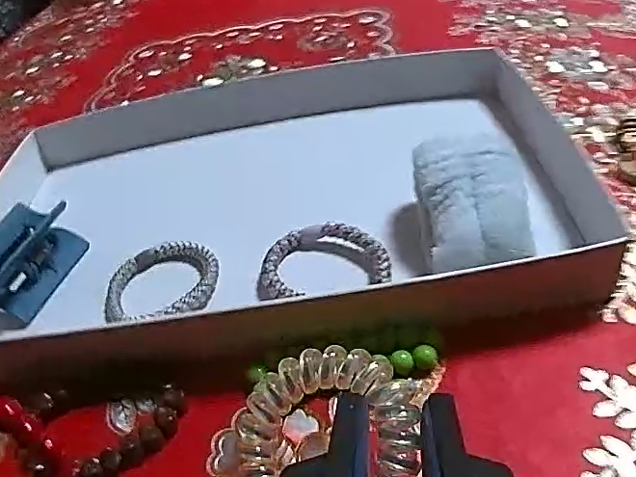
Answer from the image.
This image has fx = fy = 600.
1. Which side of centre, right or left, is the only one the pale blue scrunchie is present in?
(a) left
(b) right
(b)
2. The pale blue scrunchie would vanish from the frame earliest under a pan in which direction, left or right?
(a) right
(b) left
(b)
